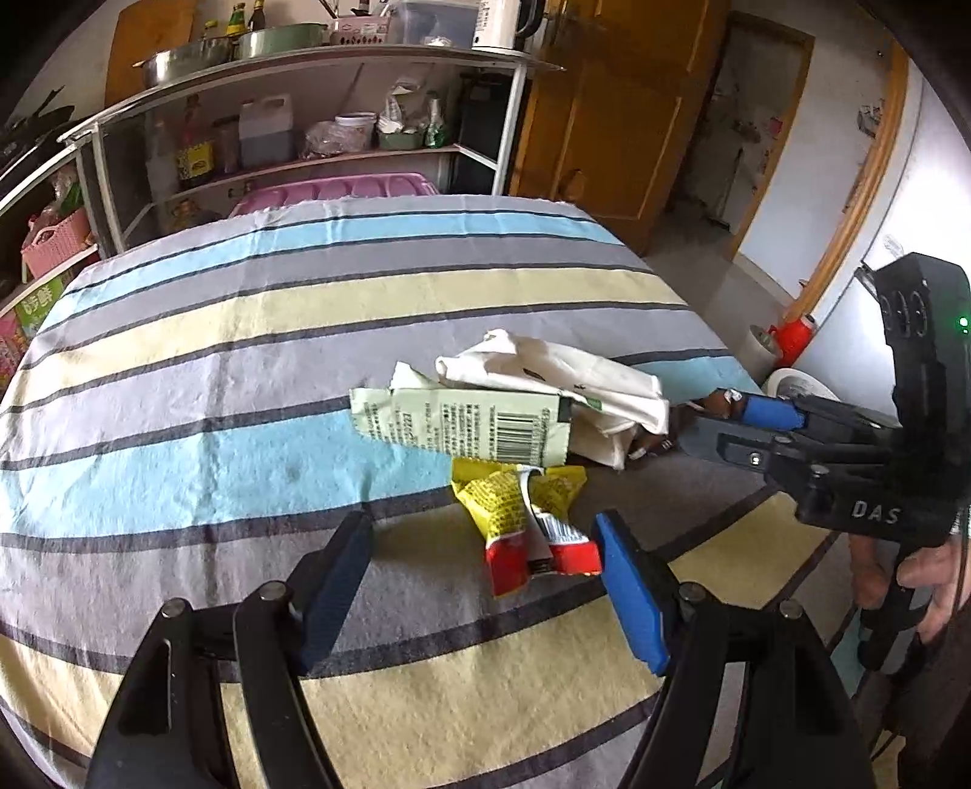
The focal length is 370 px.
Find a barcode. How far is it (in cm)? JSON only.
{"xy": [517, 434], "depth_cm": 13.3}
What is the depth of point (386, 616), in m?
0.10
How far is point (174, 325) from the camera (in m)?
0.17
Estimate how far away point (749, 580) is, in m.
0.12
